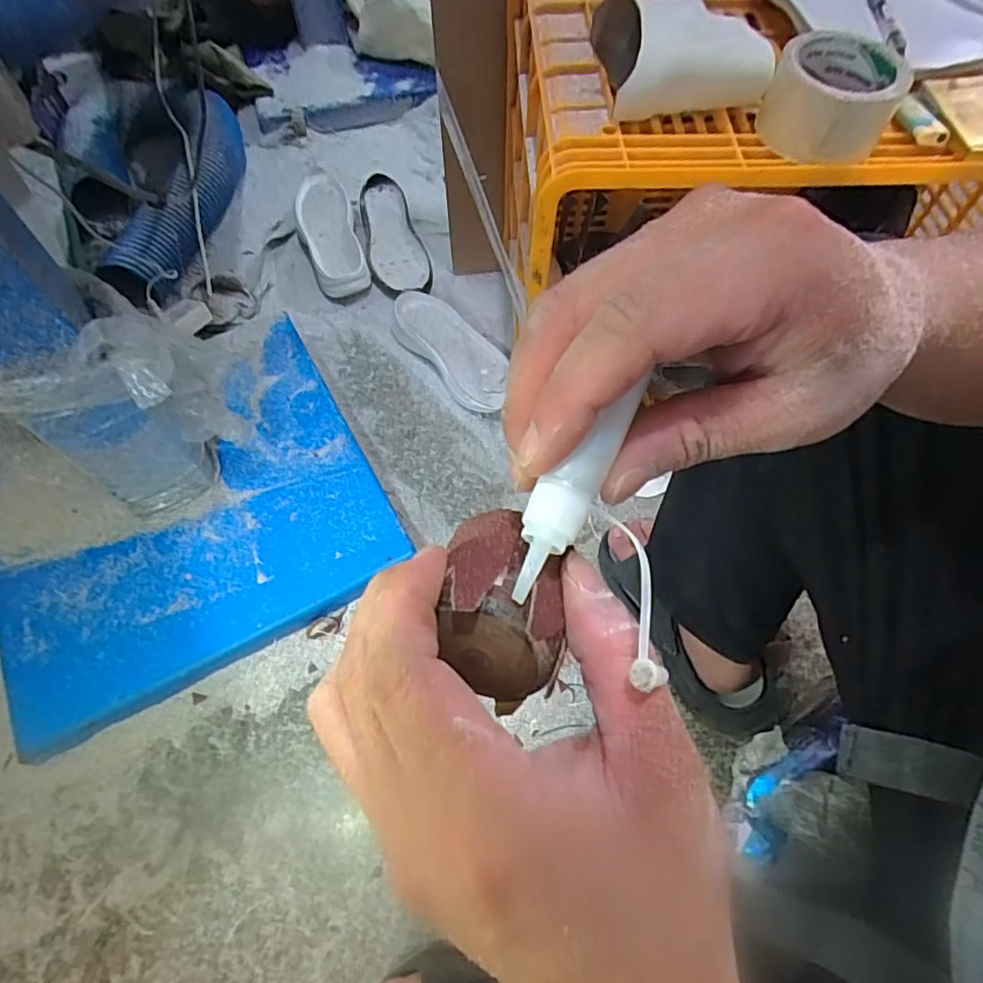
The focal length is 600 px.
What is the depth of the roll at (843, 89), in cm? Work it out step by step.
Edge pixels: (765, 95), (906, 95)
Actual size ~ 11.5 cm
Size in the image = 906 - 765 = 141 px
Distance = focal length * actual size / size in the image = 600 * 11.5 / 141 = 48.9 cm
